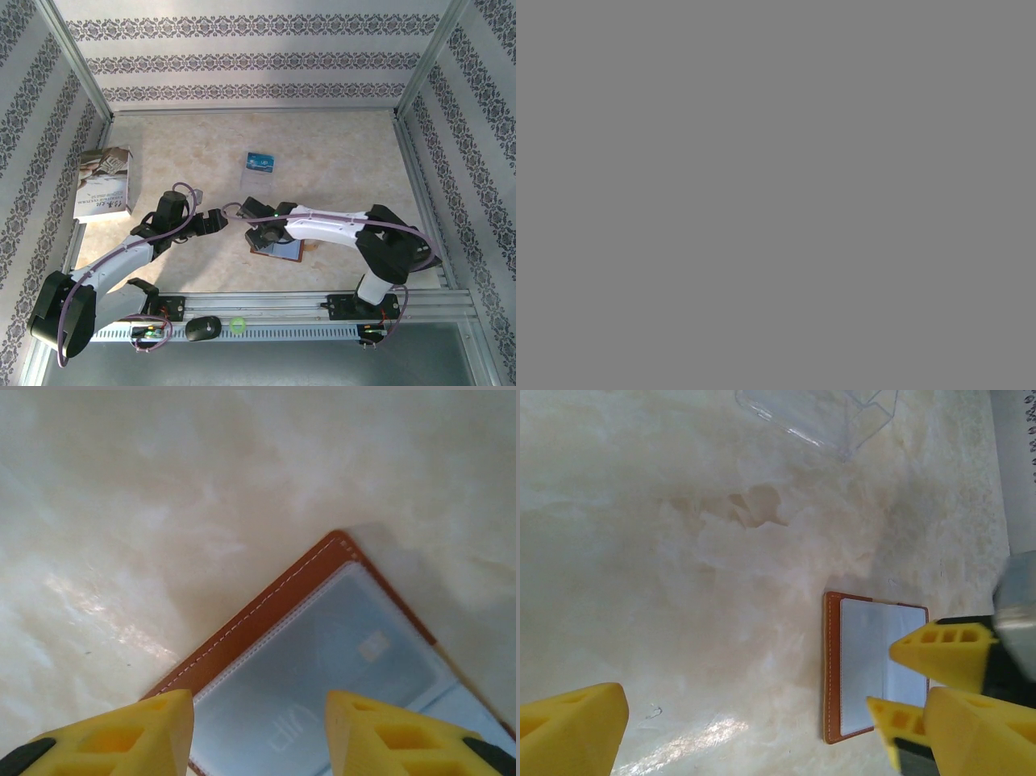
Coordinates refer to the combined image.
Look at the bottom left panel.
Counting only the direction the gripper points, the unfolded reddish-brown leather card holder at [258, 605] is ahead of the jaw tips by 3.6 cm.
